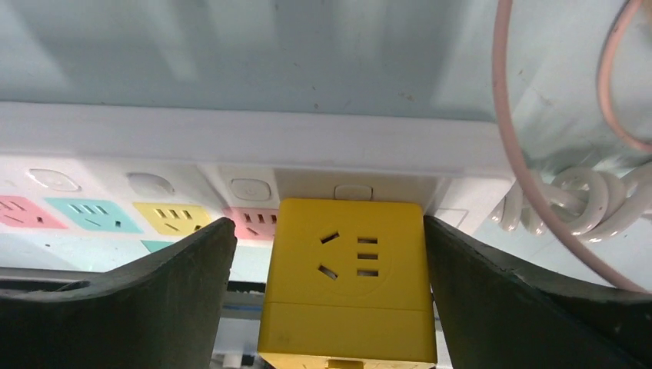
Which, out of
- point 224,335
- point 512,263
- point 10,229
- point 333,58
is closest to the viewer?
point 512,263

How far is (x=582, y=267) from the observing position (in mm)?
256

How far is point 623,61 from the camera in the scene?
111 millimetres

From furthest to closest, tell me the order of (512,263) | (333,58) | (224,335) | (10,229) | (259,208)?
(224,335) → (10,229) → (259,208) → (333,58) → (512,263)

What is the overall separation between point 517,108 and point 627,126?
5.0cm

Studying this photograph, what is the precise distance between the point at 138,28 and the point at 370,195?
0.336ft

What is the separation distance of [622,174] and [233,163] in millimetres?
183

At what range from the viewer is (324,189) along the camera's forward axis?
5.22 inches

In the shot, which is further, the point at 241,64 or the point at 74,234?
the point at 74,234

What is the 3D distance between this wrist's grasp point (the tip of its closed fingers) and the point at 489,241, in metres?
0.138

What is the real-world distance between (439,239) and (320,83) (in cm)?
7.5

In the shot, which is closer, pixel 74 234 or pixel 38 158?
pixel 38 158

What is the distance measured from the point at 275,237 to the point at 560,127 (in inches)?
4.98

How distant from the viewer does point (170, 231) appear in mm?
172

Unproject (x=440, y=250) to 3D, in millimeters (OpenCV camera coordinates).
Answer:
(42, 24, 124)

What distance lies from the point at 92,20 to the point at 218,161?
62 millimetres

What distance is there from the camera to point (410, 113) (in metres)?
0.136

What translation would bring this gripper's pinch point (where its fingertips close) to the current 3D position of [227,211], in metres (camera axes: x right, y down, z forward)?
(-0.046, -0.006, 0.002)

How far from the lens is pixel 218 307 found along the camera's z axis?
5.00 inches

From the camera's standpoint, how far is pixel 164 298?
0.084 meters

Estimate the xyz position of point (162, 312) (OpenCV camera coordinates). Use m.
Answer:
(-0.042, 0.032, 0.084)

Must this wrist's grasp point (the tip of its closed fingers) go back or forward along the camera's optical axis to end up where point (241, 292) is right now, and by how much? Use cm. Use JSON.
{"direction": "forward", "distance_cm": 21.1}

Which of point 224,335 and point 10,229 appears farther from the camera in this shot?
point 224,335

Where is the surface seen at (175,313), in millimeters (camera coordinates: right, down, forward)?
(-42, 35, 91)

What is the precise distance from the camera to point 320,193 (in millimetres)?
135

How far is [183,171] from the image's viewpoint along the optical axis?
5.01 inches

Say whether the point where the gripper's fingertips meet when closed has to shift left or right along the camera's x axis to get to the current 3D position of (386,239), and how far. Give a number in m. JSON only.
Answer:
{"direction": "right", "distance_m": 0.022}
